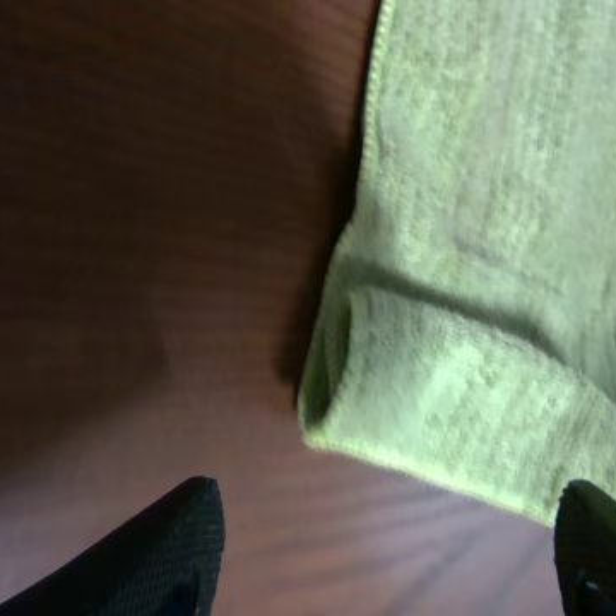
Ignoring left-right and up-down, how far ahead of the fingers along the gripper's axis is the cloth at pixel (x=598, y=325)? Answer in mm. 151 millimetres
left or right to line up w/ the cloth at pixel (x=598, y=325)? Right
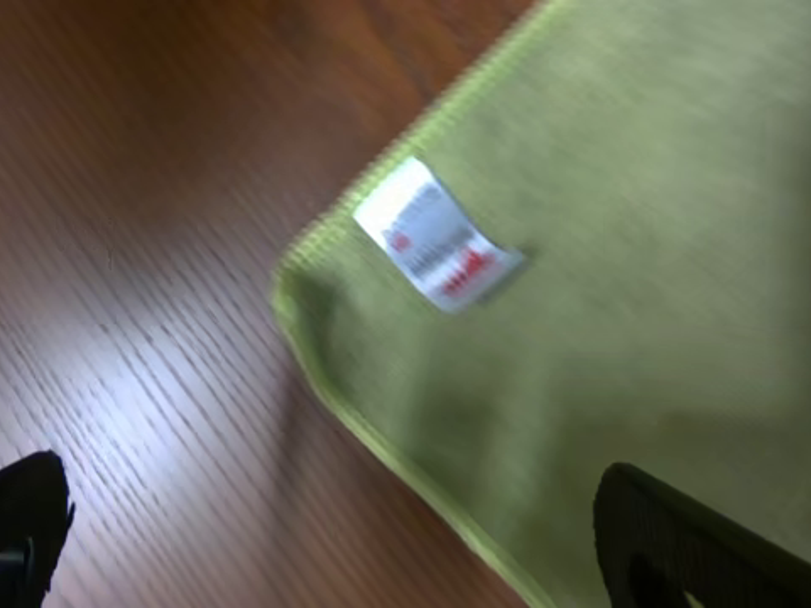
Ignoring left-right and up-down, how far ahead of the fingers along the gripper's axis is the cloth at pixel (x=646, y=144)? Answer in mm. 60 millimetres
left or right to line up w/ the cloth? Right
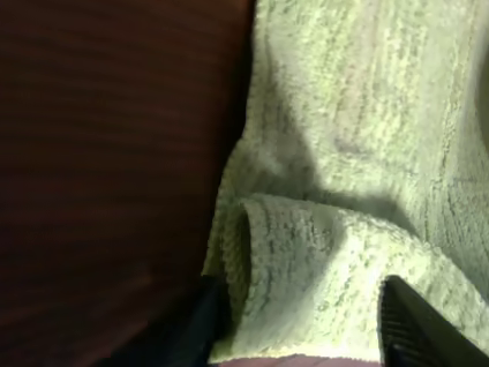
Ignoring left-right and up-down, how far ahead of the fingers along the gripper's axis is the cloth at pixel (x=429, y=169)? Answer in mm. 115 millimetres
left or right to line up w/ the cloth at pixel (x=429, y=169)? Right
